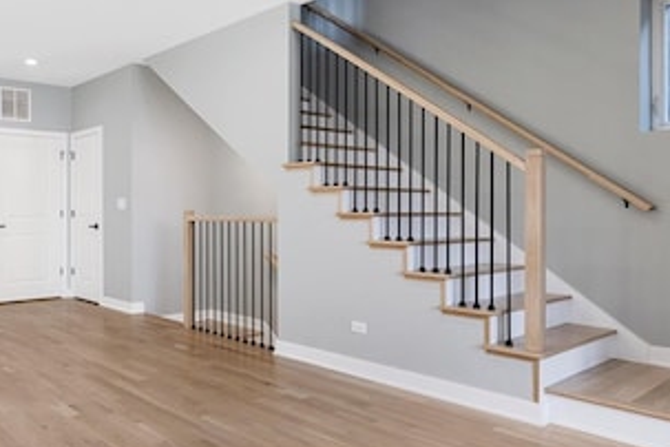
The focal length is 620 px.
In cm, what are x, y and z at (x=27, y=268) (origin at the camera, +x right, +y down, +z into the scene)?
(-363, 55, 677)

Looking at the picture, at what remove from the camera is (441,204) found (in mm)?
5279

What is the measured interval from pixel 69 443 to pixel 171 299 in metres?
3.77

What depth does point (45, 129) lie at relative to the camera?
6.90m

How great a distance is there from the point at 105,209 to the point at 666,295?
5112 mm

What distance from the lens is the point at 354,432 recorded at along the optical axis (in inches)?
131

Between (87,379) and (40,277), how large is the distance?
358 cm

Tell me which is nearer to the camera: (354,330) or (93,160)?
(354,330)

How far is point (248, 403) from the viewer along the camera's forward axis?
3.66 metres

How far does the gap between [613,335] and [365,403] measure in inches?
65.5

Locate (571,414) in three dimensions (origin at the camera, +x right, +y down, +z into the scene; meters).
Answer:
(1.15, 0.97, 3.61)

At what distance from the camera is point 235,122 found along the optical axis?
201 inches

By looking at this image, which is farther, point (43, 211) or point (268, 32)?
point (43, 211)

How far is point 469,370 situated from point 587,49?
7.39 ft

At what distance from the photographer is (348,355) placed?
4.45 metres

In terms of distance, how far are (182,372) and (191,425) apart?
3.38 ft

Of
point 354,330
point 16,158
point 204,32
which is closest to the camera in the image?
point 354,330

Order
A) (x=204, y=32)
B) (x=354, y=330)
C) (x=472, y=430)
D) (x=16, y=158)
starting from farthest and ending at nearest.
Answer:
1. (x=16, y=158)
2. (x=204, y=32)
3. (x=354, y=330)
4. (x=472, y=430)

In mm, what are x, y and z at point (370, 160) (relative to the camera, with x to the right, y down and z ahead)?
(256, -560, 5584)

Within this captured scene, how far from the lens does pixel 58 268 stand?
7.08 m

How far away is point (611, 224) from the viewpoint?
14.7 ft

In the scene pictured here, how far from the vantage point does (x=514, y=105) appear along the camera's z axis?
15.8 ft

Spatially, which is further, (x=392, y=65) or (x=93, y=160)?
(x=93, y=160)
